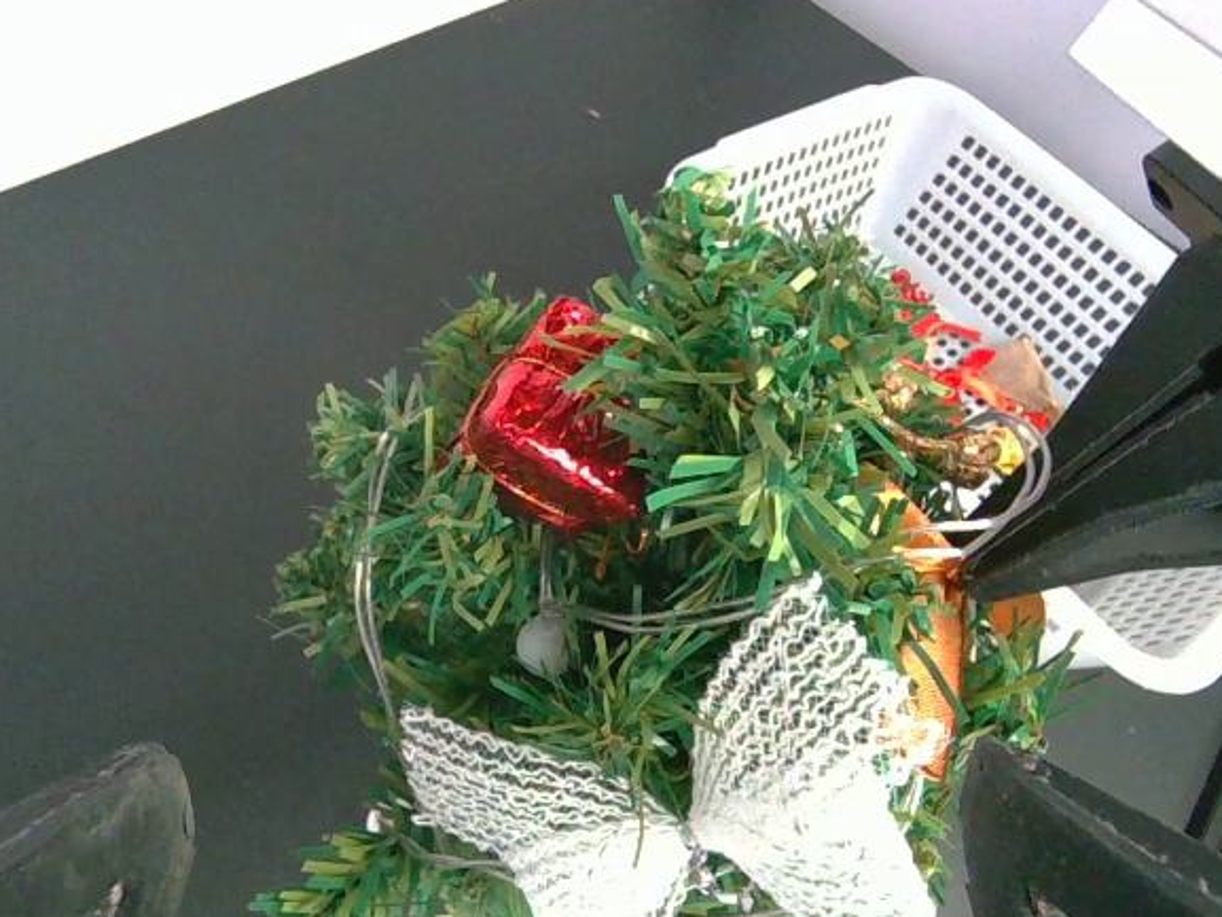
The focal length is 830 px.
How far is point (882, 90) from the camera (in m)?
0.52
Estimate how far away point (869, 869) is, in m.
0.12
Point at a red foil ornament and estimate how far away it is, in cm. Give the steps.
Location: (551, 452)
Edges: (523, 339), (568, 531)
Apparent size = √((568 - 523)² + (531 - 339)²) = 197 px
True size ≈ 4.0 cm
Depth = focal length × true size / apparent size = 830 × 4.0 / 197 = 16.9 cm
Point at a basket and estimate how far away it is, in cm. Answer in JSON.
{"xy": [1021, 250], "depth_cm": 53.5}
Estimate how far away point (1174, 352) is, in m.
0.15
